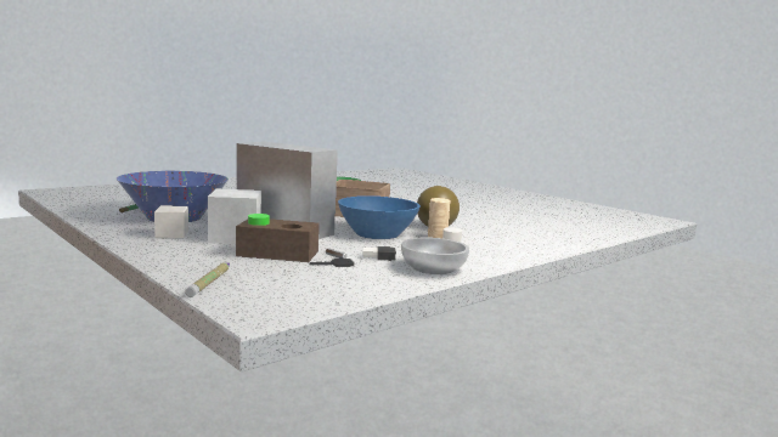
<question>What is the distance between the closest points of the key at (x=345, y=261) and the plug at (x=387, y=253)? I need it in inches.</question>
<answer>around 0.8 inches</answer>
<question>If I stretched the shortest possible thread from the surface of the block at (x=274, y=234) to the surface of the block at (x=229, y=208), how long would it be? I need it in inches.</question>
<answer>around 0.4 inches</answer>
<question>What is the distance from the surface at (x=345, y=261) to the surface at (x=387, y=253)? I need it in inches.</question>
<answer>around 2.1 inches</answer>
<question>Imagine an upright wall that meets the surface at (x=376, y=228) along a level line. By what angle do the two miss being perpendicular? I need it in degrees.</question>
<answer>around 54 degrees</answer>
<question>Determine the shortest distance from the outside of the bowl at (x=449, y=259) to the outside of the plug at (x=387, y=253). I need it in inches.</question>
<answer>around 0.6 inches</answer>
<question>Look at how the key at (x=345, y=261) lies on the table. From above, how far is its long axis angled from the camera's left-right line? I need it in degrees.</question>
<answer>around 17 degrees</answer>
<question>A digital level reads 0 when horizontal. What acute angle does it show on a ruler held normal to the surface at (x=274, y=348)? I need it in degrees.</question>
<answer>around 0 degrees</answer>
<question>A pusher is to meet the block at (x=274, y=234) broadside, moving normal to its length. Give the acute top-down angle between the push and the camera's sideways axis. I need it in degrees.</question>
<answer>around 84 degrees</answer>
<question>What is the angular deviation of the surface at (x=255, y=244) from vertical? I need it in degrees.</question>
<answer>around 0 degrees</answer>
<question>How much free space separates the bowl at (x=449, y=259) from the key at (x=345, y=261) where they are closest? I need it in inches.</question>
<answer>around 2.3 inches</answer>
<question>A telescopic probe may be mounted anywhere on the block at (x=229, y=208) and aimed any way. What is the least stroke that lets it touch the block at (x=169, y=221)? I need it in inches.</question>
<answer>around 1.3 inches</answer>
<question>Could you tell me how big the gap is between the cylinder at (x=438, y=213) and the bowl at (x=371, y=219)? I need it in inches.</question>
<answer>around 0.5 inches</answer>
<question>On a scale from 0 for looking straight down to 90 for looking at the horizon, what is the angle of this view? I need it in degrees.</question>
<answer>around 78 degrees</answer>
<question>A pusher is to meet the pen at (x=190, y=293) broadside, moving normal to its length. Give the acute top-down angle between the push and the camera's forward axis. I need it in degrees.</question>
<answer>around 84 degrees</answer>
